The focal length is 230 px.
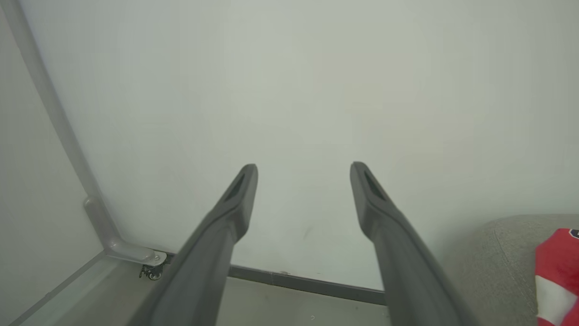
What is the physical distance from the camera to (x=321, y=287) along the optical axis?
555 millimetres

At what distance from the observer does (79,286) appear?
60.3 centimetres

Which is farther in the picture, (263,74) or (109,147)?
(109,147)

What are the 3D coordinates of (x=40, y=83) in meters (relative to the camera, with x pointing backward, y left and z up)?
(-0.505, 0.564, 0.180)

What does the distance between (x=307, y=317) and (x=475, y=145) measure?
0.475 metres

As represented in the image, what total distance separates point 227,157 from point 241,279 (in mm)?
358

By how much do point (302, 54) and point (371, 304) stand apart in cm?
54.5

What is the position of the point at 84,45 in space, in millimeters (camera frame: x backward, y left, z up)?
(-453, 411, 237)

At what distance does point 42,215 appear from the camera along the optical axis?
0.525 meters

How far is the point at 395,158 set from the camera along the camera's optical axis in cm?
37.6

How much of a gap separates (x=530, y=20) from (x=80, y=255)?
0.999m

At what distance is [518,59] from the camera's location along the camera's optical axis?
0.275 m

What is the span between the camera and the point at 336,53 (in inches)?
13.21

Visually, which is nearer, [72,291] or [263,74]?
[263,74]

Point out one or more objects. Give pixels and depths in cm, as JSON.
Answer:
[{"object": "pale wall", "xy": [292, 87], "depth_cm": 37.6}]

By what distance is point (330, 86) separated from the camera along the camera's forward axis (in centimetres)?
35.9

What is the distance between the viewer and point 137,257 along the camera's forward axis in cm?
63.6

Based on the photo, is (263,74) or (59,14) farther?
(59,14)
